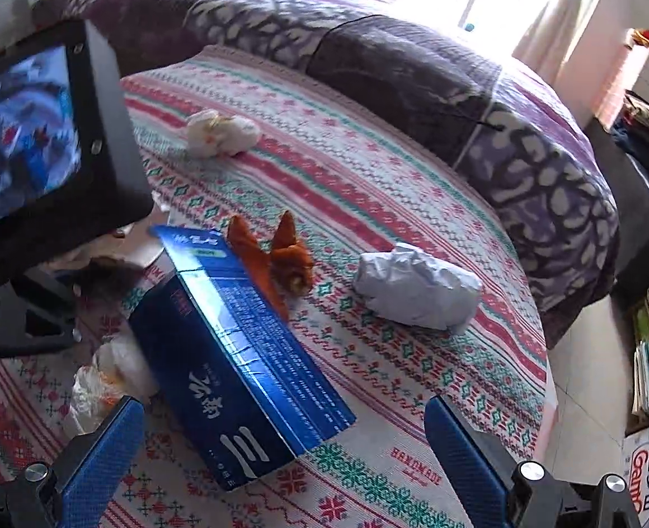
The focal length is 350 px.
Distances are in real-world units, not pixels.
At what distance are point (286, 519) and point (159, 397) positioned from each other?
0.097m

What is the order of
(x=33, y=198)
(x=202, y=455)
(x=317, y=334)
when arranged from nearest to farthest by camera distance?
(x=33, y=198), (x=202, y=455), (x=317, y=334)

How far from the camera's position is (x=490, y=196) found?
436 mm

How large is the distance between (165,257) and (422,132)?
1.242 feet

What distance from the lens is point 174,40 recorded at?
0.524 m

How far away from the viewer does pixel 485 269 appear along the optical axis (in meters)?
0.306

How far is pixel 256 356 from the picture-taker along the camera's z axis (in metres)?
0.153

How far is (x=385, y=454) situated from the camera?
0.180 meters

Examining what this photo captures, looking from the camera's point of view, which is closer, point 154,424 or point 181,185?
point 154,424

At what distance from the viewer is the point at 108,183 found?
0.078 meters

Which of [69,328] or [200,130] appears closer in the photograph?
[69,328]

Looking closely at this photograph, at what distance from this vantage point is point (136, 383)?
0.143 m

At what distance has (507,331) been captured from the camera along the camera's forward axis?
0.263 m

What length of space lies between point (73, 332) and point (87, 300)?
0.158ft

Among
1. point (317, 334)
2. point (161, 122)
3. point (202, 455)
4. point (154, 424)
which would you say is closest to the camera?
point (202, 455)

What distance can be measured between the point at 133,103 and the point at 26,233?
342mm

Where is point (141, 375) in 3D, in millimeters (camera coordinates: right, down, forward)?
(-89, 53, 145)

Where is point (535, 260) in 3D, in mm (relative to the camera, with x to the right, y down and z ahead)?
(302, -14, 428)

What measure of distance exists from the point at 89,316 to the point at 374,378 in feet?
0.609

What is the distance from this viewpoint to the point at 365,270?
0.750ft

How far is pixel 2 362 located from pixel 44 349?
0.241 ft

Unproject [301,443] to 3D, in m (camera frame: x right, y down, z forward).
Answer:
(-0.008, 0.074, 0.130)

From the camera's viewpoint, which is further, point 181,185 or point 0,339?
point 181,185
